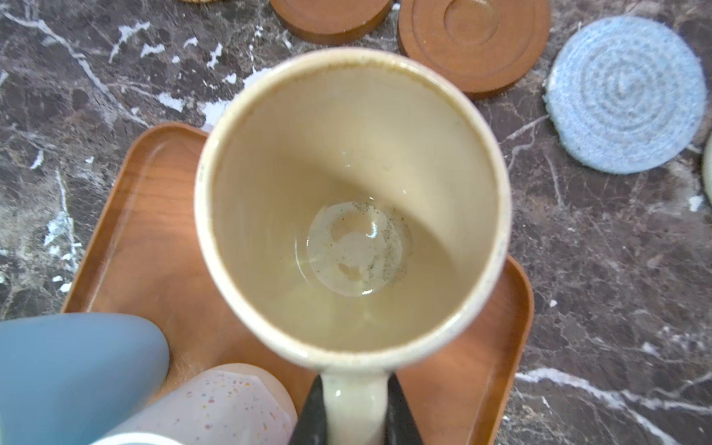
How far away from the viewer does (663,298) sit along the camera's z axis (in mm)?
192

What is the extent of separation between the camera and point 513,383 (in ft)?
0.625

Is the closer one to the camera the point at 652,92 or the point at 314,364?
the point at 314,364

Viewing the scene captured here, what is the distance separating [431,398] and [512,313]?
3.05 inches

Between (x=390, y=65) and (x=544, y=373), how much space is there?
214mm

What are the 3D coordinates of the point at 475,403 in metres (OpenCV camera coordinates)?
(0.081, 0.115, 0.186)

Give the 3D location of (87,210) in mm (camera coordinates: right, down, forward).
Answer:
(-216, -9, 220)

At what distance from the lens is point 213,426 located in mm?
118

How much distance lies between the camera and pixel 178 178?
0.708 ft

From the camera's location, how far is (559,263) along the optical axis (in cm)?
19.8

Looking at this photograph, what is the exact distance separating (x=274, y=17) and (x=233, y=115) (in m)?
0.204

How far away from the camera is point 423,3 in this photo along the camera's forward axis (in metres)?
0.216

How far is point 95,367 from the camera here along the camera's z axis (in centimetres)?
14.5

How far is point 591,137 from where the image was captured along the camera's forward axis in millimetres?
201

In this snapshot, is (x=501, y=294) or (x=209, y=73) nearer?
(x=501, y=294)

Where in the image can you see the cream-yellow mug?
(352, 198)

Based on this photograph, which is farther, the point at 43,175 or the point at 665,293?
the point at 43,175

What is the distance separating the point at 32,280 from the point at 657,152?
47.6cm
